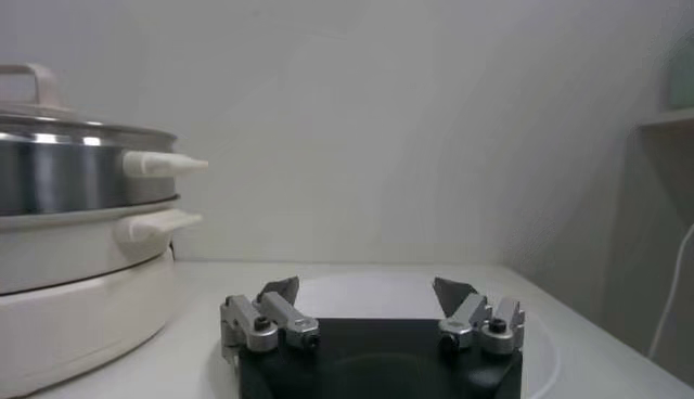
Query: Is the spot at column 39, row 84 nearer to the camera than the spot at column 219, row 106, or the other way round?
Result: the spot at column 39, row 84
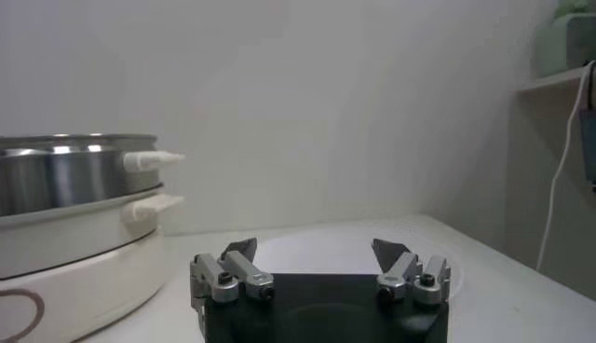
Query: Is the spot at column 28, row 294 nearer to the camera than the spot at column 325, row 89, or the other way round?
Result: the spot at column 28, row 294
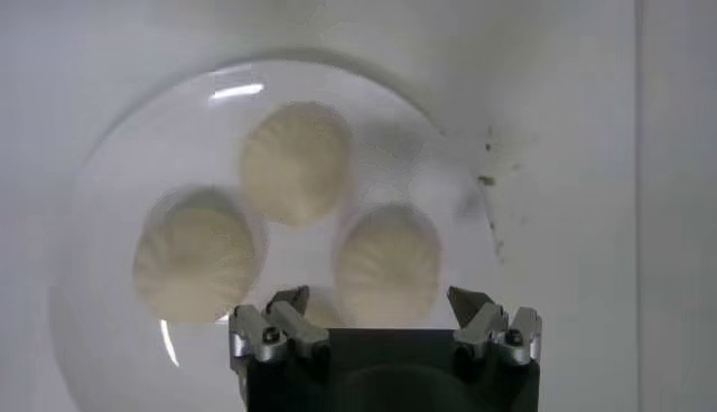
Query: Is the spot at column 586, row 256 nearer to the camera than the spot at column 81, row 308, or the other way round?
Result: the spot at column 81, row 308
